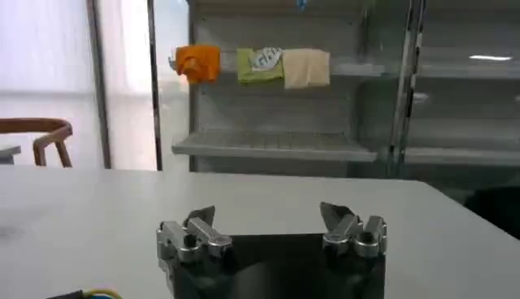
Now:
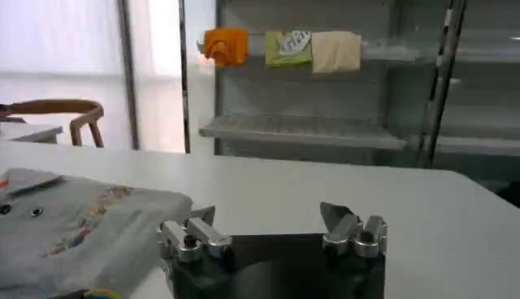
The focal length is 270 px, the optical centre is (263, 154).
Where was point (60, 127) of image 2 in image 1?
[17, 147]
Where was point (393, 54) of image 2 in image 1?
[360, 70]
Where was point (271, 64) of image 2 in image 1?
[244, 80]
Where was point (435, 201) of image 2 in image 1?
[400, 211]
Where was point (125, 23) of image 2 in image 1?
[96, 41]
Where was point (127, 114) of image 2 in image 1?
[98, 133]
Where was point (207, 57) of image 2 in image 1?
[179, 74]
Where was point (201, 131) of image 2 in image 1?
[174, 148]
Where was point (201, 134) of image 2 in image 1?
[175, 151]
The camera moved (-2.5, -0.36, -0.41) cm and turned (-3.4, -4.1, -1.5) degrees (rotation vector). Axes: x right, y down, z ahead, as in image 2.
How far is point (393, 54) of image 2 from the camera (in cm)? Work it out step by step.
Same point in image 1: (360, 70)
Lens distortion: small
Corrected for the turn = (360, 70) rotated by (3.4, 4.1, 1.5) degrees = (387, 52)
Shift in x = 387 - 393 = -6 px, too small to triangulate
Estimated depth ≈ 106.6 cm
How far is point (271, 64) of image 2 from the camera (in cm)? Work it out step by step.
Same point in image 1: (244, 80)
Lens distortion: small
Corrected for the turn = (244, 80) rotated by (3.4, 4.1, 1.5) degrees = (265, 62)
Shift in x = 265 - 271 = -6 px, too small to triangulate
Estimated depth ≈ 108.6 cm
